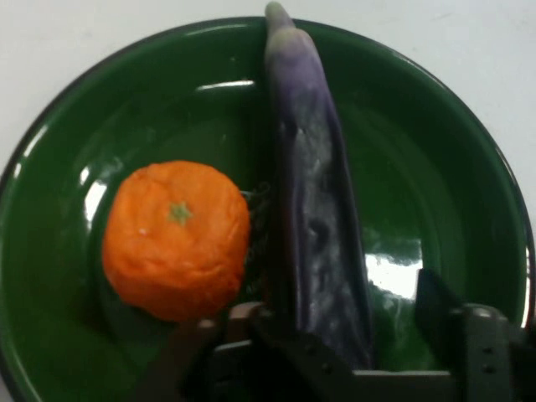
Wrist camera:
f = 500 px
**Question:** Check whether the width of the orange is under 4 inches. Answer yes or no.
**Answer:** yes

**Question:** Is the orange nearer the camera than the glossy green plate, or is it the reverse?
**Answer:** the orange

**Question:** depth from camera for the eggplant
**Answer:** roughly 7.7 inches

